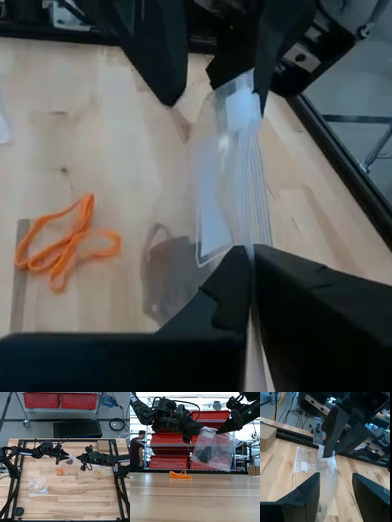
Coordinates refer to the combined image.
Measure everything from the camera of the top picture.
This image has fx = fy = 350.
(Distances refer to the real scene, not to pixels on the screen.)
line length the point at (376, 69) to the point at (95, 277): 2970 mm
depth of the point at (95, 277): 285 mm
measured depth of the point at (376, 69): 2646 mm
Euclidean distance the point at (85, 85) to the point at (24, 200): 203 mm
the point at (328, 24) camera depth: 197 mm
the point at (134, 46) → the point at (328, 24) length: 122 mm
